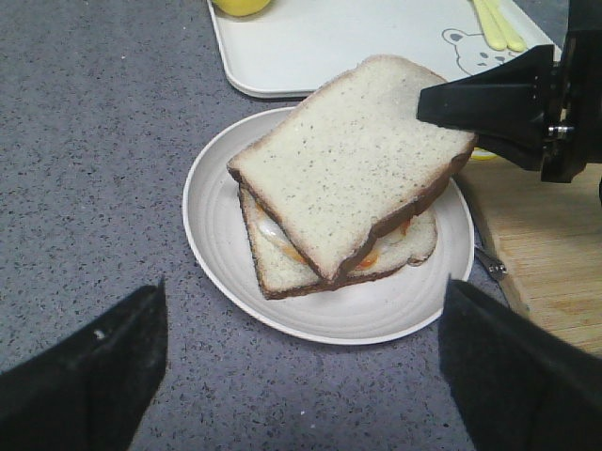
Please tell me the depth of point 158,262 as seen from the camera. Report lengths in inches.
11.6 in.
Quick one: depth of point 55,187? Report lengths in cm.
32.0 cm.
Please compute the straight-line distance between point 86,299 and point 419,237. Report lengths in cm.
21.6 cm.
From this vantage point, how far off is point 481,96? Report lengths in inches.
10.1 in.
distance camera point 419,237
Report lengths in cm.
31.8 cm.
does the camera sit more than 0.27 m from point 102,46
Yes.
